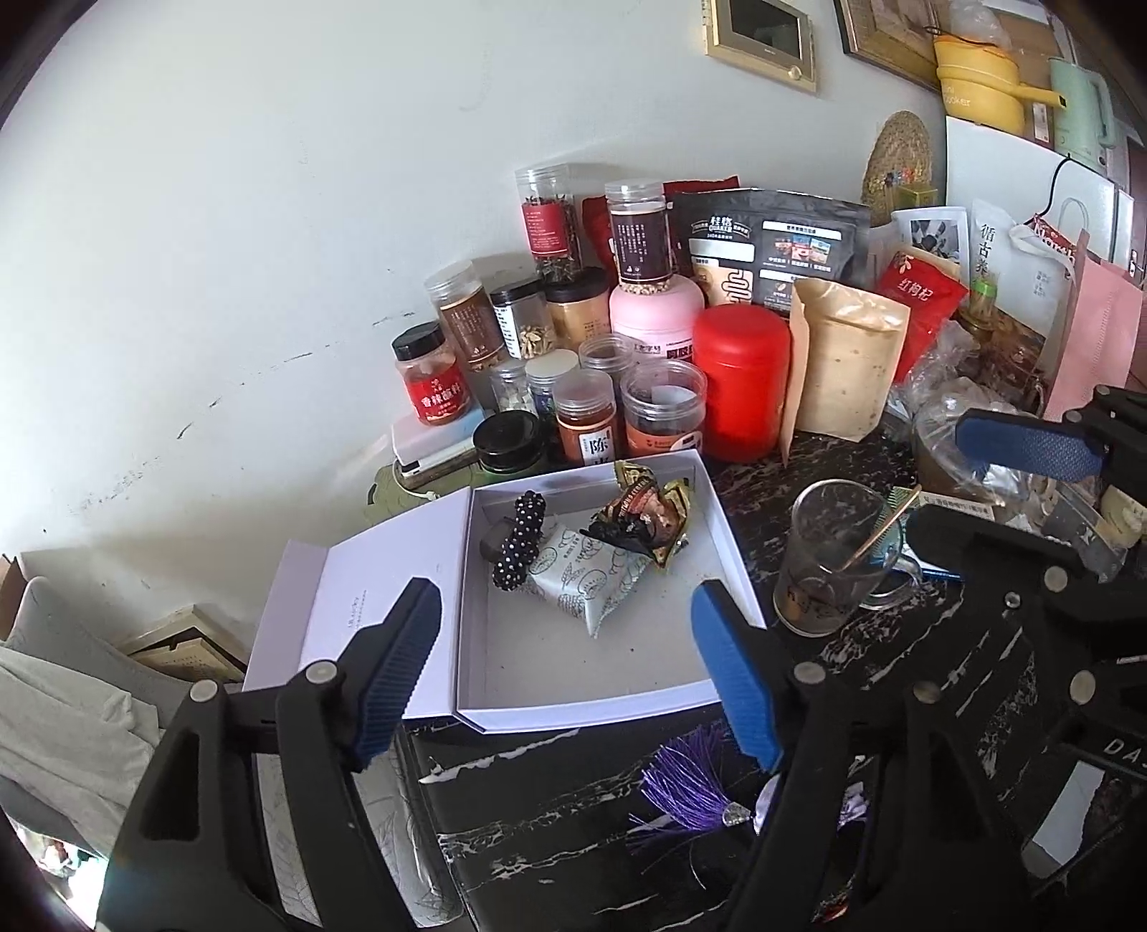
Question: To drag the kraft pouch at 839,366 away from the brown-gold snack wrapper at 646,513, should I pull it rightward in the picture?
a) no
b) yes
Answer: b)

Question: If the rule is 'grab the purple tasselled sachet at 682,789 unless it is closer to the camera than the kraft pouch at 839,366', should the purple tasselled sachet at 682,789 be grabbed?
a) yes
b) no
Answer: b)

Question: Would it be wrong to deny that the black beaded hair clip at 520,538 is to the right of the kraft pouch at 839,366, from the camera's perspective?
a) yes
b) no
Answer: b)

